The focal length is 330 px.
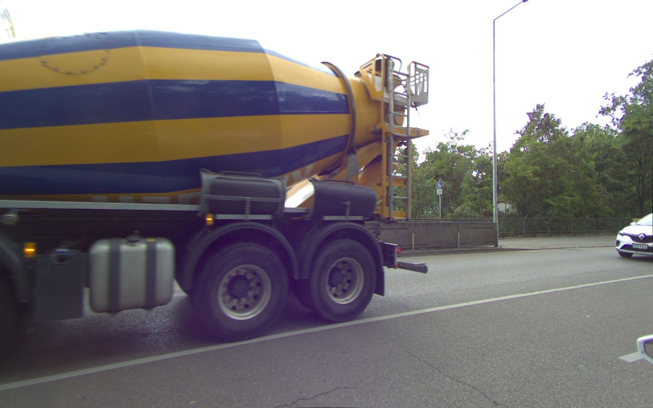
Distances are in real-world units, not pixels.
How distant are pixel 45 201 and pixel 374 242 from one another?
363 centimetres

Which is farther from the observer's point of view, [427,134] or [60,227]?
[427,134]

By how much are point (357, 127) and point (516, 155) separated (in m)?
22.1

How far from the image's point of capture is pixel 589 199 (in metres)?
27.7

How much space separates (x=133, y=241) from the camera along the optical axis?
128 inches

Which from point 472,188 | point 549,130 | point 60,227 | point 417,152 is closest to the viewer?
point 60,227

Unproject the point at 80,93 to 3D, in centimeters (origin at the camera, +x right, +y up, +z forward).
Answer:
(-246, 108, 332)

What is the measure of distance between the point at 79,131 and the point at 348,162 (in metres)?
3.21

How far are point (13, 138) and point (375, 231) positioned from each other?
14.3ft

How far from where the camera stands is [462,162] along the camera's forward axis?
84.6 feet

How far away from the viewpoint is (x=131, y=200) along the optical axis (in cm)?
339

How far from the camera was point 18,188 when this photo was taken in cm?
292

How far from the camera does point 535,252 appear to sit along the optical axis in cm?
1143

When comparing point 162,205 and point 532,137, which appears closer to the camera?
point 162,205

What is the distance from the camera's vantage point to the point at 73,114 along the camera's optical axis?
129 inches

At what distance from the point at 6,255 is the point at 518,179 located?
85.9 feet

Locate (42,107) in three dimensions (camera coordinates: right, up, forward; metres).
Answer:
(-3.16, 1.04, 3.69)

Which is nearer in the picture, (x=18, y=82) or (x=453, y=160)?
(x=18, y=82)

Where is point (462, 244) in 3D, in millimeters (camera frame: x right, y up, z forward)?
(4805, -1334, 12046)

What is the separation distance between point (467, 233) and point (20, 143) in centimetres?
1270

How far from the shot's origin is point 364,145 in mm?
5112

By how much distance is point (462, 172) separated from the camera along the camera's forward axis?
84.7ft

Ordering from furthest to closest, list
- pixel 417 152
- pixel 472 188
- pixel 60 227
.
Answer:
pixel 472 188, pixel 417 152, pixel 60 227
